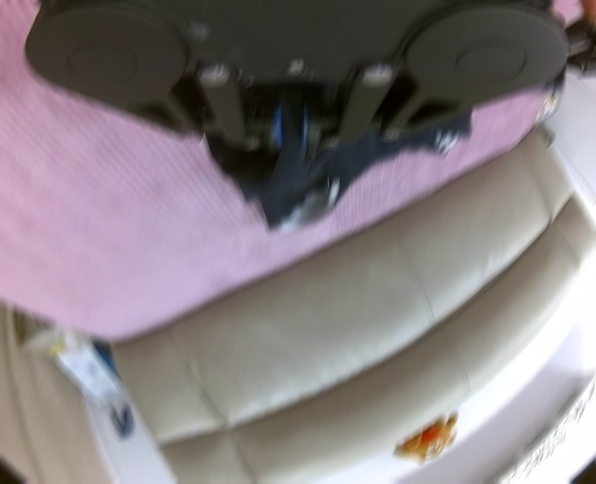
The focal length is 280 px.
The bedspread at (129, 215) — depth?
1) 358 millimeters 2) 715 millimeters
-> 1) 358 millimeters
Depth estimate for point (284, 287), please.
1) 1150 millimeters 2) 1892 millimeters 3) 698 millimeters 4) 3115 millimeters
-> 3) 698 millimeters
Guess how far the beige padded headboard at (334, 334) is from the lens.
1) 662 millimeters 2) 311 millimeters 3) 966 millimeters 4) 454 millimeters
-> 1) 662 millimeters
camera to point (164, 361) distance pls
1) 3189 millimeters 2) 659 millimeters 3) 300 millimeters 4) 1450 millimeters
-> 2) 659 millimeters
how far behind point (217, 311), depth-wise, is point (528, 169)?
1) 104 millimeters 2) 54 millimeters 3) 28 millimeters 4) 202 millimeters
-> 1) 104 millimeters
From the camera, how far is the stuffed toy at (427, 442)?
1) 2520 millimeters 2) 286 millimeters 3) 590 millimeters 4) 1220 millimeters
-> 3) 590 millimeters
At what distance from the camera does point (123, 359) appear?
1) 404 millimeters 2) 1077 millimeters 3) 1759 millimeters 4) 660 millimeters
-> 4) 660 millimeters
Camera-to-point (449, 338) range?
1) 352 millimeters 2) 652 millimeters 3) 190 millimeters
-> 2) 652 millimeters
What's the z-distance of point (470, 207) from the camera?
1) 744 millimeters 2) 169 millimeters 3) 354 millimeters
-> 1) 744 millimeters
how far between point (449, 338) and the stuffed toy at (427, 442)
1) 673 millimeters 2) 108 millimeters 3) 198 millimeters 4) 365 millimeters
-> 4) 365 millimeters
